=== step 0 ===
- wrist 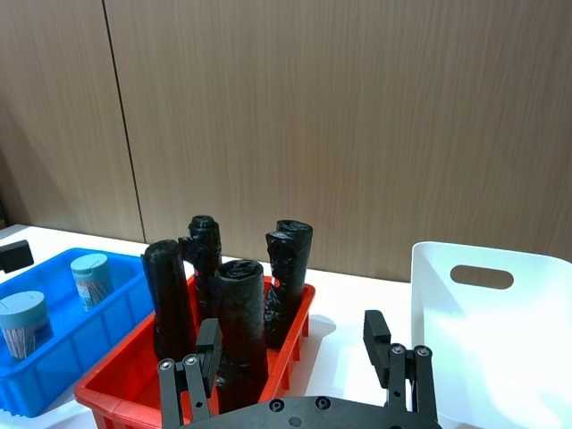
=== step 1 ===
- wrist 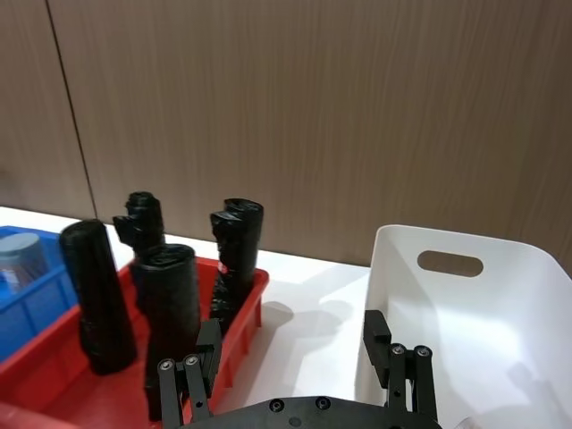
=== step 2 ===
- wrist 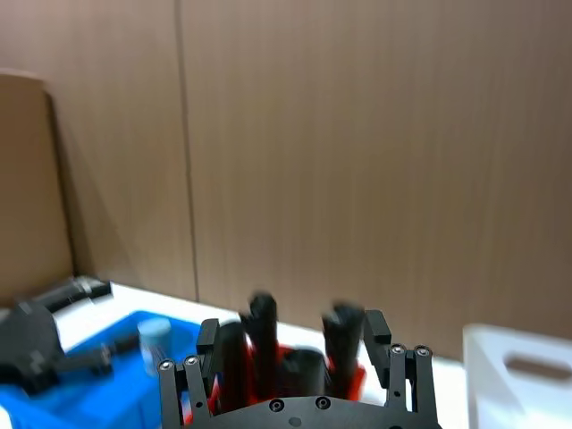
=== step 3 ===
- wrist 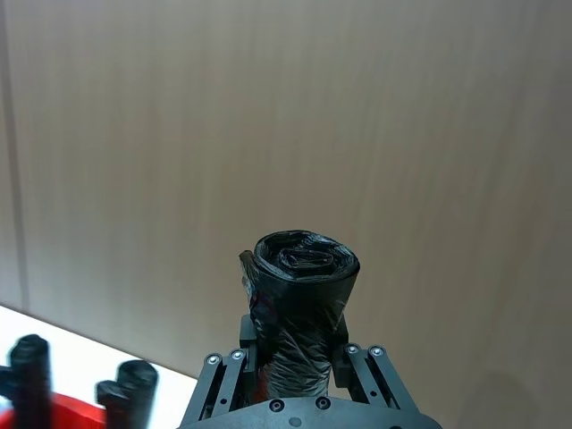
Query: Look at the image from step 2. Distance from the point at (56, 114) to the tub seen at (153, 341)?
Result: 0.645 meters
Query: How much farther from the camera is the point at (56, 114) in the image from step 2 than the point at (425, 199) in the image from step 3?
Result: 0.461 meters
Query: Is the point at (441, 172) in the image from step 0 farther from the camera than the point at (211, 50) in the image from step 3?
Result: Yes
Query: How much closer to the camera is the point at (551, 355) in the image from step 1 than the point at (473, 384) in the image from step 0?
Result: 0.058 meters
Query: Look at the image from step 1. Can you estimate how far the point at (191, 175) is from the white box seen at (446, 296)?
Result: 0.439 meters
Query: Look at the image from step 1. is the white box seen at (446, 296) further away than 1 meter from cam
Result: No
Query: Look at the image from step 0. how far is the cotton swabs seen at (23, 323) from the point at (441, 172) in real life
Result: 0.591 meters
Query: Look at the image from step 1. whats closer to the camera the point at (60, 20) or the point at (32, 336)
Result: The point at (32, 336)
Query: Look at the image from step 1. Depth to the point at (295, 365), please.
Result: 0.395 meters
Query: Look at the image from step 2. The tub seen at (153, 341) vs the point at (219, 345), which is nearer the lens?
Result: The point at (219, 345)
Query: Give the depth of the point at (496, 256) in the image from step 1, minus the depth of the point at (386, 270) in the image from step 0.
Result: -0.188 meters
